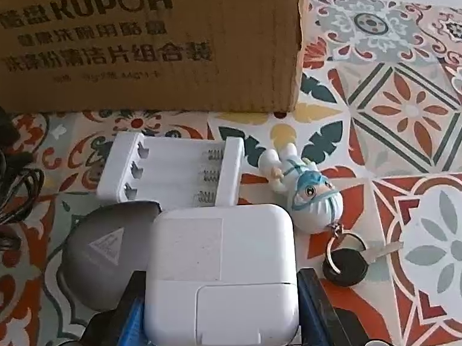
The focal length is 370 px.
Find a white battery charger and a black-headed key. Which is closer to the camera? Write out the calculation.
White battery charger: at (173, 166), depth ≈ 20.8 cm
Black-headed key: at (348, 270), depth ≈ 17.0 cm
Comparison: 17.0 < 20.8
Answer: black-headed key
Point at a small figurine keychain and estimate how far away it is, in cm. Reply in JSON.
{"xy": [306, 190], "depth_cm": 17.4}
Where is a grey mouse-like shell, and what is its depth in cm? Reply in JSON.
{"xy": [102, 258], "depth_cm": 16.1}
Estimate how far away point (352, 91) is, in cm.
23.8
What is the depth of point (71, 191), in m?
0.214
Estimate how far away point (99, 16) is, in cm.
17.5
